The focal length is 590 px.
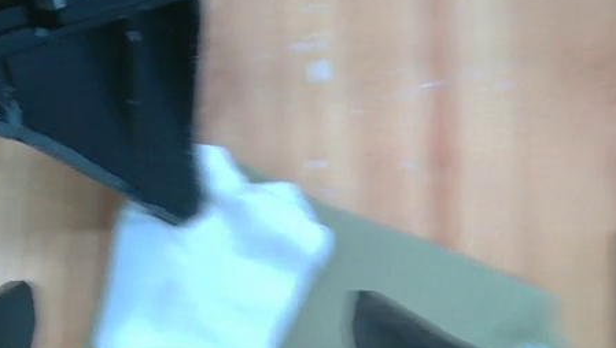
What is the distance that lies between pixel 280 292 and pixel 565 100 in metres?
0.165

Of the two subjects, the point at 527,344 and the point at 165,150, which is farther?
the point at 527,344

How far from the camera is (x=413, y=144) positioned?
26.5cm

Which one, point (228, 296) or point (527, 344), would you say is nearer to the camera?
point (228, 296)

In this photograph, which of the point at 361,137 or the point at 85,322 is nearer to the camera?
the point at 85,322

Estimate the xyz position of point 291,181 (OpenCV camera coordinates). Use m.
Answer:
(-0.007, 0.003, 0.243)

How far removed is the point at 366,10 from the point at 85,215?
147 millimetres

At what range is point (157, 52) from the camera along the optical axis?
17.1 cm

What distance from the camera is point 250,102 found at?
0.242m

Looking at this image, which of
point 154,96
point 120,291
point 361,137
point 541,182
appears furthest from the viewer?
point 541,182

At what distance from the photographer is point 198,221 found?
0.698ft

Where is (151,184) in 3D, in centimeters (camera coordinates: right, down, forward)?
(-5.1, 0.3, 18.7)

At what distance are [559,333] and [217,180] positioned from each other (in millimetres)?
172

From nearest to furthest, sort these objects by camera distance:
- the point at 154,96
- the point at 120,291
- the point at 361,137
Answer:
the point at 154,96, the point at 120,291, the point at 361,137

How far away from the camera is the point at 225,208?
0.217 m

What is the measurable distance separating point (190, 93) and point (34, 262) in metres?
0.088

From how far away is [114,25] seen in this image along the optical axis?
6.17 inches

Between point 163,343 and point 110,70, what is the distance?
0.101 meters

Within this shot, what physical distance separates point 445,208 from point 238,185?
0.096 m

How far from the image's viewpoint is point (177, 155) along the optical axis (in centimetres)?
19.3

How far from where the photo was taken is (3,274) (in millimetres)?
200

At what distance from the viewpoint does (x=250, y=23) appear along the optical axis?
0.246 metres

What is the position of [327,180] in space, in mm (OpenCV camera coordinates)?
(7, 3, 249)
